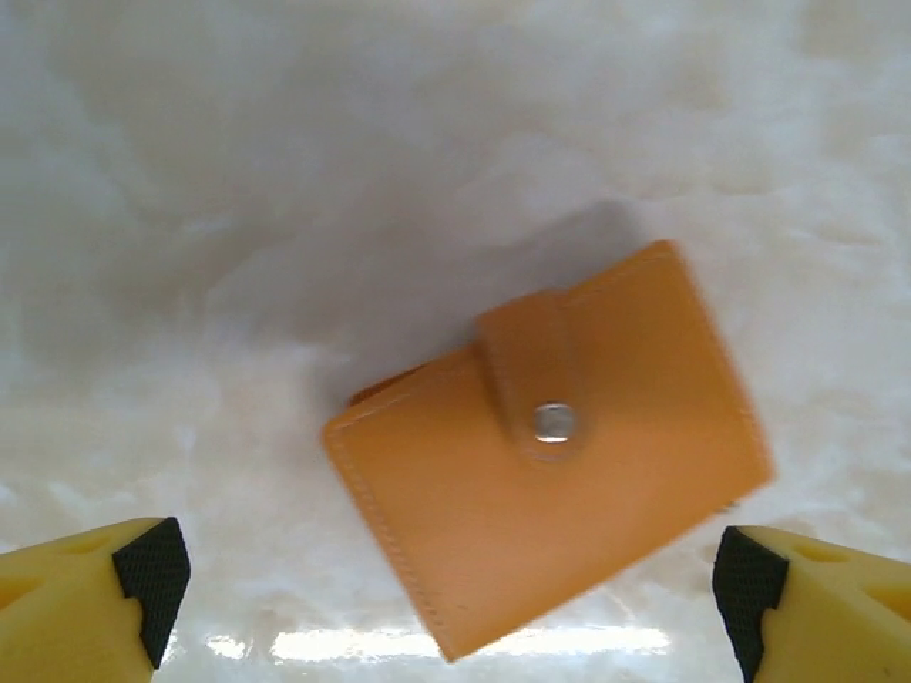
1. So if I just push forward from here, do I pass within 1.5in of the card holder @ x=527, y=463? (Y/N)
Y
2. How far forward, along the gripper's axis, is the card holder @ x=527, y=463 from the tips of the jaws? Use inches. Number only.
1.8
